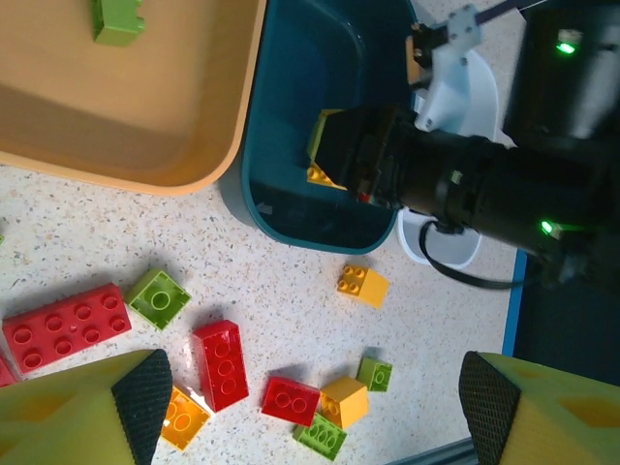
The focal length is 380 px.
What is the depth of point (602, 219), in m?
0.17
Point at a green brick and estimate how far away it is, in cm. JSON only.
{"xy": [156, 297], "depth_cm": 26.5}
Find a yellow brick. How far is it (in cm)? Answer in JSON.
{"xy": [345, 396], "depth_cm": 37.7}
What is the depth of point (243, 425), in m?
0.34
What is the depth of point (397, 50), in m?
0.36
